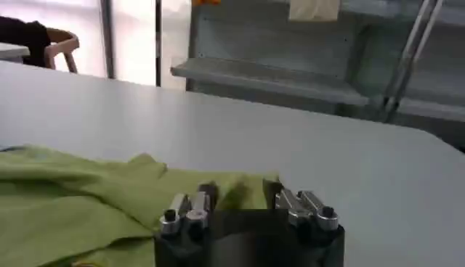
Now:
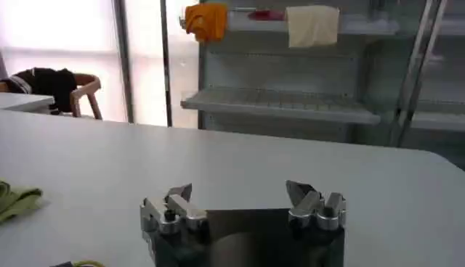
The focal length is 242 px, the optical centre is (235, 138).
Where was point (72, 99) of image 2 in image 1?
[46, 54]
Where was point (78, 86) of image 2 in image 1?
[51, 43]
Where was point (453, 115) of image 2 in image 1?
[433, 104]
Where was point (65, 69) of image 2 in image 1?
[36, 22]
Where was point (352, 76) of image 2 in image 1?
[344, 58]
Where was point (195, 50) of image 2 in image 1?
[187, 14]
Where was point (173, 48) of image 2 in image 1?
[164, 10]
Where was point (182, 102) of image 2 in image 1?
[172, 69]
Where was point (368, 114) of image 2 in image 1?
[357, 96]
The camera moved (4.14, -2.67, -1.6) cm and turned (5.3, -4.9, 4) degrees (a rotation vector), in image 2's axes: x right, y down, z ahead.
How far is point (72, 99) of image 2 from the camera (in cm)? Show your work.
Match in image 1: (46, 54)
Lens distortion: small
With the camera's turn undone = (46, 54) rotated by (-5.3, 4.9, -4) degrees = (77, 94)
Shift in x = 77 - 72 = 5 px, too small to triangulate
Depth by eye ≈ 138.1 cm
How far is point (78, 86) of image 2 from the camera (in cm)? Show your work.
Match in image 1: (51, 43)
Lens distortion: small
With the camera's turn undone = (51, 43) rotated by (-5.3, 4.9, -4) degrees = (81, 84)
Shift in x = 81 - 78 = 3 px, too small to triangulate
Depth by eye ≈ 180.5 cm
